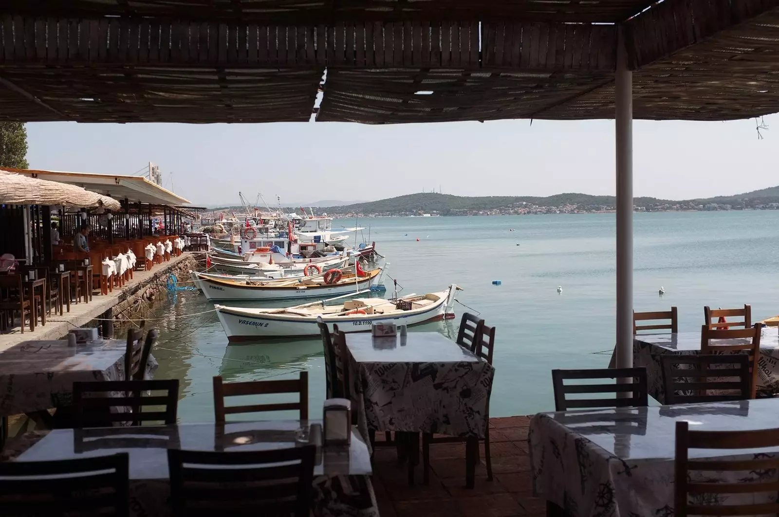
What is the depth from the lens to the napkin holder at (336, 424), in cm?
270.3
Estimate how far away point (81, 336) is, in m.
5.238
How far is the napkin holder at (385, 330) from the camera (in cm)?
517.2
